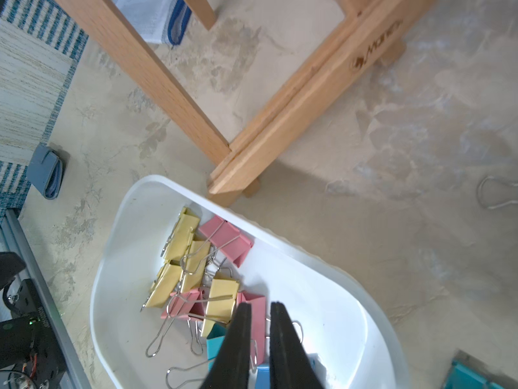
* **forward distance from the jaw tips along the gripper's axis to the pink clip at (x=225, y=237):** 11 centimeters.
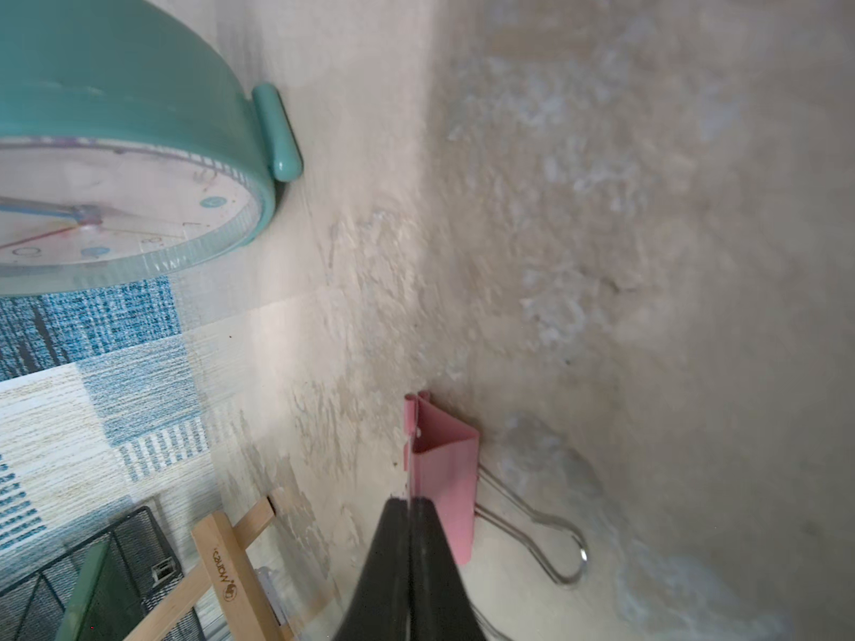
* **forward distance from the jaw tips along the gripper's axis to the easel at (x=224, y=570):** 10 centimeters.
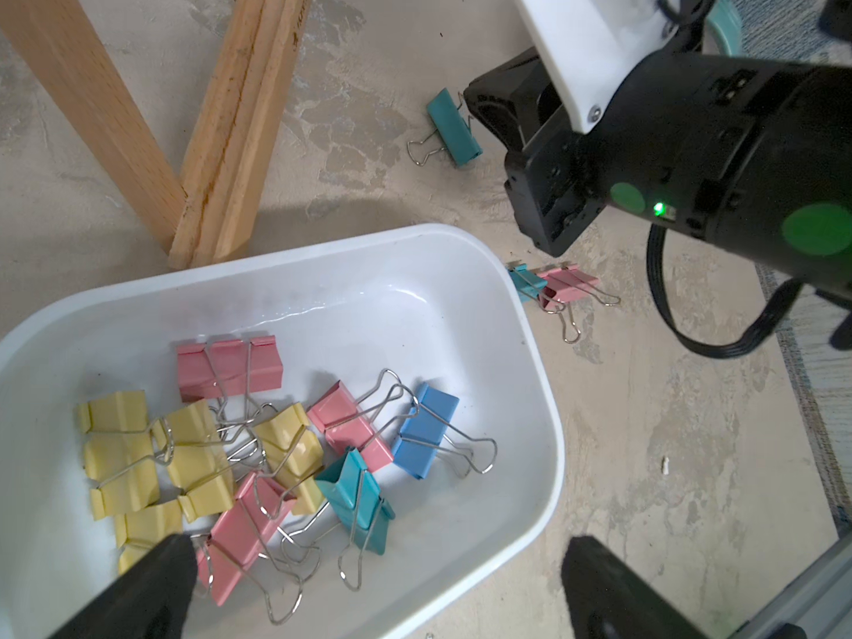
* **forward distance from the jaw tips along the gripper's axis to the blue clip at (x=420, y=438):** 12 centimeters.
